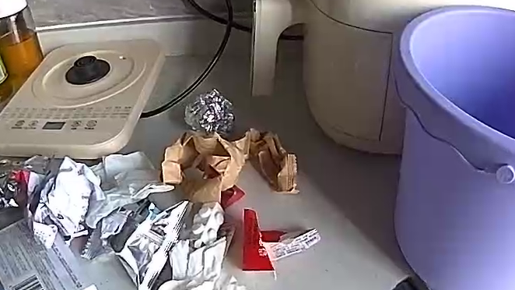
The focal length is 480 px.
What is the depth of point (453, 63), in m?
0.33
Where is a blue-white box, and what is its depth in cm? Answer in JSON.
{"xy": [40, 270], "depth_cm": 34.8}
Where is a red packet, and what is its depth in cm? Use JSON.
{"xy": [258, 239], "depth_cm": 34.4}
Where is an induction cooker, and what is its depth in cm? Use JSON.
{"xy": [77, 99], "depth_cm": 53.1}
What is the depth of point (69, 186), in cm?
36.3
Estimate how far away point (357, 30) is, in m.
0.37
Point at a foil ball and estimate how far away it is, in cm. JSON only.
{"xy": [209, 111], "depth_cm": 46.8}
